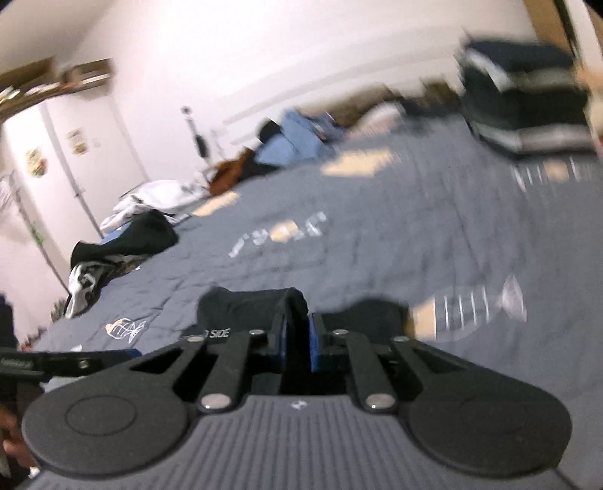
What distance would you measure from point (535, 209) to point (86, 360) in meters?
0.519

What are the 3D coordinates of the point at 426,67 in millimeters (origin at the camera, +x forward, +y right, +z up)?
(1240, 736, 1075)

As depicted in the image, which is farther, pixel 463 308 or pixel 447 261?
pixel 447 261

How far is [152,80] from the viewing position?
1806 mm

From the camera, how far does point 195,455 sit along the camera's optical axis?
0.041m

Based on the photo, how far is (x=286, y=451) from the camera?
43 mm

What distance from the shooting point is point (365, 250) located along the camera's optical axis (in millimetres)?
392

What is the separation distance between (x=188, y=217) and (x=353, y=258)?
78.9cm

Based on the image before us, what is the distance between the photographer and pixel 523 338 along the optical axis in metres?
0.169

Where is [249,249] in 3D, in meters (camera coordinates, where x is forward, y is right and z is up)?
(0.540, -0.094, 0.009)

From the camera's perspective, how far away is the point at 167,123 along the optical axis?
2024 mm

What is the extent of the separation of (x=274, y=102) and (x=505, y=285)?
1795mm

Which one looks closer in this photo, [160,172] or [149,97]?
[149,97]

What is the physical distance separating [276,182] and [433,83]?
86.6 centimetres

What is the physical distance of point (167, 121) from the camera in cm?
201.4

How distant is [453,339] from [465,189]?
313 mm

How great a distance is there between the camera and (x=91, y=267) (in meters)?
0.726

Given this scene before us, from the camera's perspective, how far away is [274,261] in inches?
18.55

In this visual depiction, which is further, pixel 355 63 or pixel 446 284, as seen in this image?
pixel 355 63

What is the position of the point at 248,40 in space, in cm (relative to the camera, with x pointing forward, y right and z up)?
(145.8, -32.8, 141.5)

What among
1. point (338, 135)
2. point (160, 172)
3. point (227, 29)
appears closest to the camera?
point (338, 135)

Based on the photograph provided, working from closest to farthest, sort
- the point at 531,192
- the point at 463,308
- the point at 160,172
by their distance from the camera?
the point at 463,308 → the point at 531,192 → the point at 160,172

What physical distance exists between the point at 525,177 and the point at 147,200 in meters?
1.444
